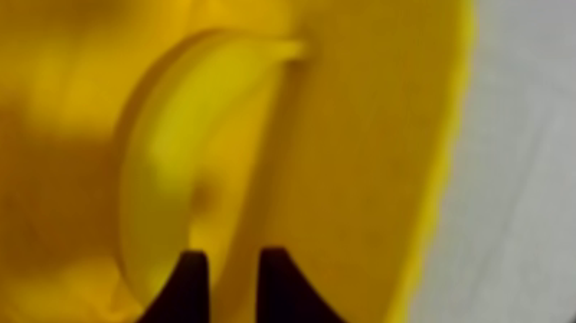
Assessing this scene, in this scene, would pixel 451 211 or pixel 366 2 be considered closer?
pixel 366 2

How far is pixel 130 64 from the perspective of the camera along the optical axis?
254 millimetres

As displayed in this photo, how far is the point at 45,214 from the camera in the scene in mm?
251

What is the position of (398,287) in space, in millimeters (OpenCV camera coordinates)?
(36, 41, 176)

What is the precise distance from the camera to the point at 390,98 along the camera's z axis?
0.676ft

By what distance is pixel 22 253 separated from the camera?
0.244m

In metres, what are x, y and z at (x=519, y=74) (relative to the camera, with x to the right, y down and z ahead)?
(0.142, -0.052, 0.316)

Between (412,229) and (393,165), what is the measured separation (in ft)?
0.093

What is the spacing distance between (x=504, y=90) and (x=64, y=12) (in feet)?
0.811

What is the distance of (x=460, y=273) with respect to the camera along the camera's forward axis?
30.6 cm

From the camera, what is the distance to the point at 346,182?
22.3cm

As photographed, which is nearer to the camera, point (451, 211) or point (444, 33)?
point (444, 33)

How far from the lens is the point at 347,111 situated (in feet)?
0.760

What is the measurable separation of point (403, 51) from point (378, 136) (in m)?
0.034

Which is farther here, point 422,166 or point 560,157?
point 560,157

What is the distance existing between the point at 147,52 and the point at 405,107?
12.6cm

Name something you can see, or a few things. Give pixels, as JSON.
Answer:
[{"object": "banana", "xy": [174, 147]}]

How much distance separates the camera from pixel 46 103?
0.802ft
